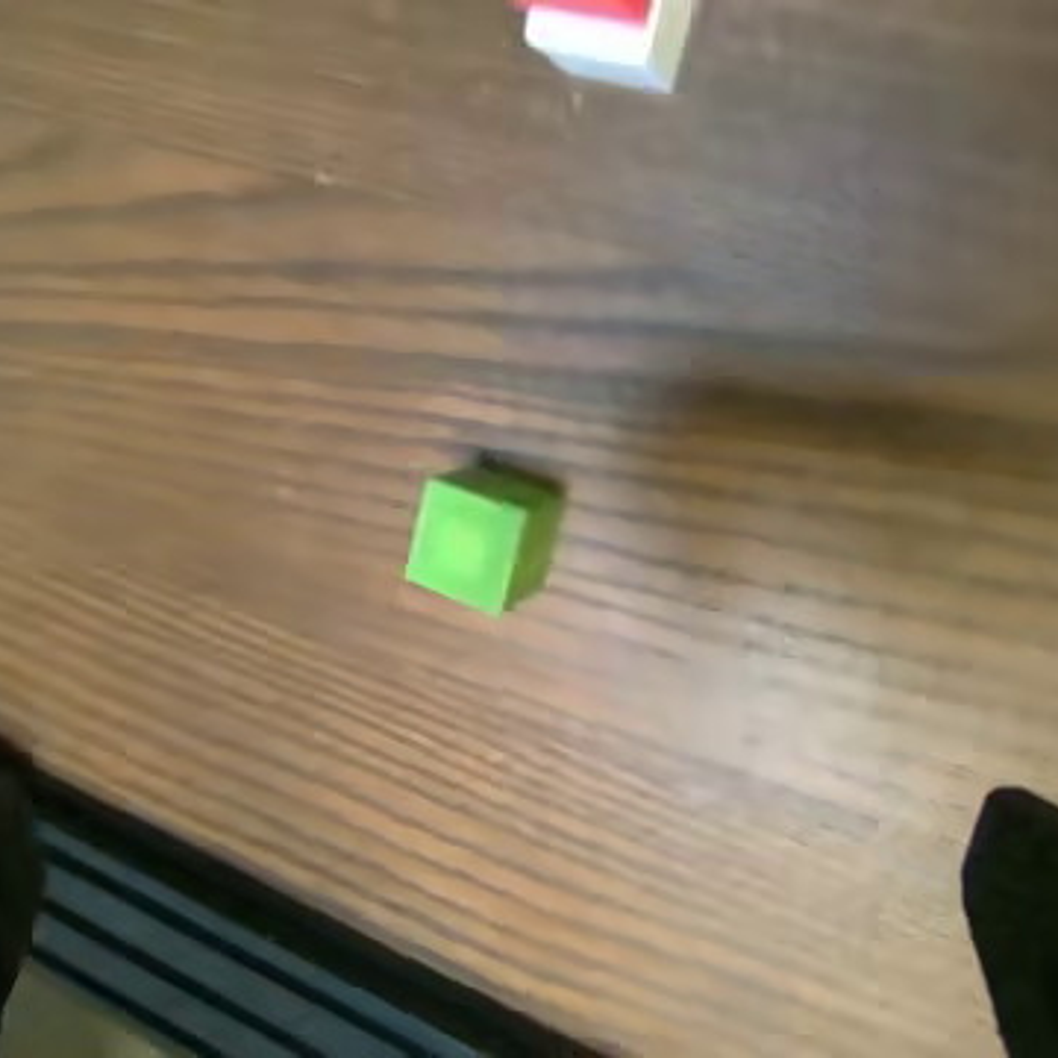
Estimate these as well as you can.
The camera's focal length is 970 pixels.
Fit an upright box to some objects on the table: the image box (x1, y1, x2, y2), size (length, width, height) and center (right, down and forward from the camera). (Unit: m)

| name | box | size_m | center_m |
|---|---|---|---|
| green cube | [406, 464, 564, 614] | [0.030, 0.030, 0.026] | [-0.008, 0.000, 0.232] |

